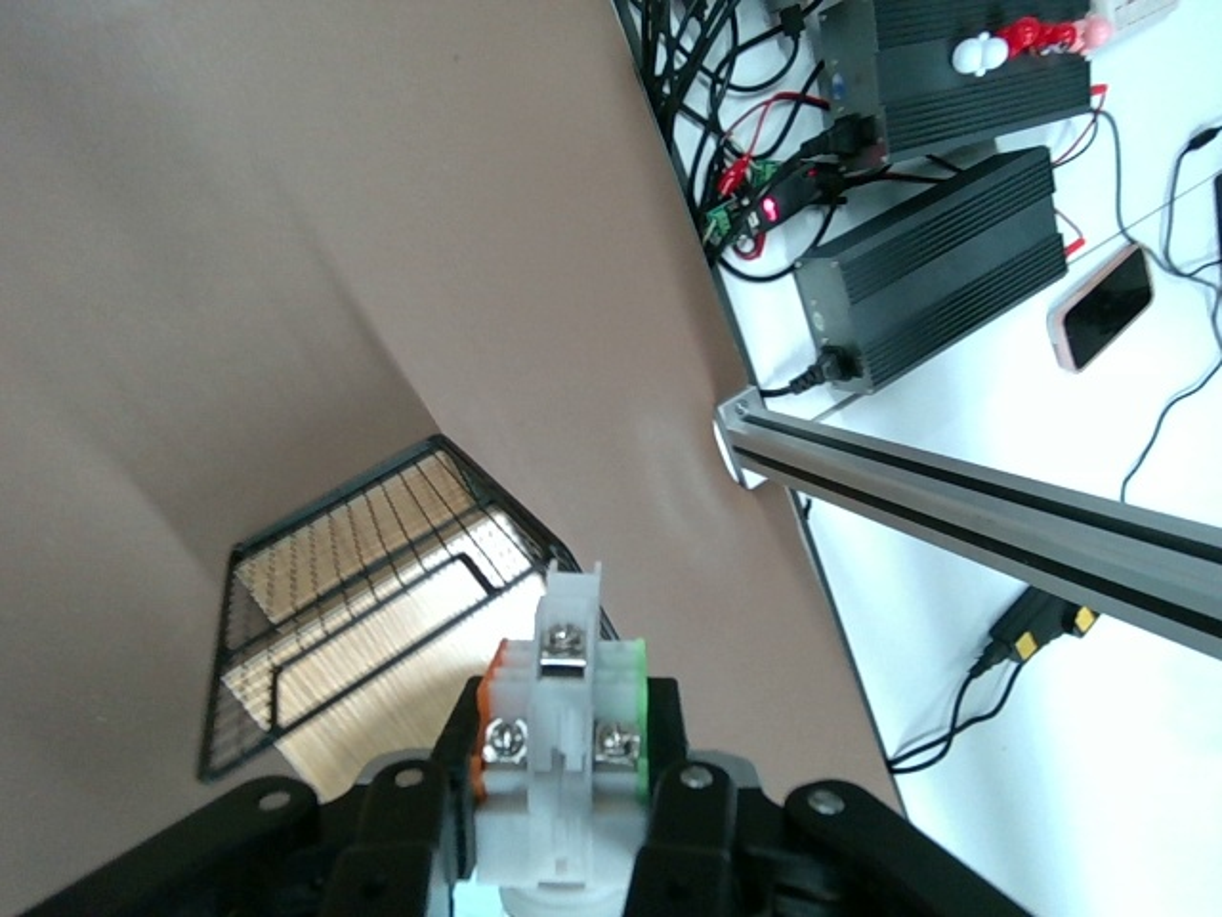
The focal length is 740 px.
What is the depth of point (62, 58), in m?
0.39
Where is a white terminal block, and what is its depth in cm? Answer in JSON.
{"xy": [562, 812], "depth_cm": 12.7}
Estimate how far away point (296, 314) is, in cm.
46.6
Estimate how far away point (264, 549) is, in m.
0.47
